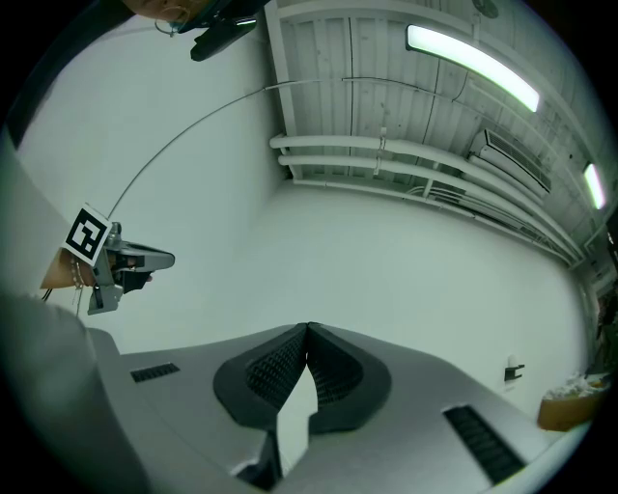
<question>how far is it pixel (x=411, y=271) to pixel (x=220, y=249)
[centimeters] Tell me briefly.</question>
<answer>The vector from pixel (x=411, y=271) to pixel (x=220, y=249) has a length of 136.2 cm.</answer>
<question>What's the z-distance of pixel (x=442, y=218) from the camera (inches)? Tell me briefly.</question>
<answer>The z-distance from the camera to pixel (x=442, y=218) is 45.8 in.</answer>
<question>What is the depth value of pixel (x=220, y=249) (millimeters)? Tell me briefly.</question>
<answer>The distance between the lens and pixel (x=220, y=249) is 962 mm.</answer>
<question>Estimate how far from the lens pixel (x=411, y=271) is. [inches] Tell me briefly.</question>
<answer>Seen from the camera, pixel (x=411, y=271) lies at a depth of 34.8 in.</answer>
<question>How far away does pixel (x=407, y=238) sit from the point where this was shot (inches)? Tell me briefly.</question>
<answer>In this image, the depth of pixel (x=407, y=238) is roughly 41.5 in.</answer>
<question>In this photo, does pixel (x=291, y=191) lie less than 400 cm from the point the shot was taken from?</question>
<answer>Yes.</answer>
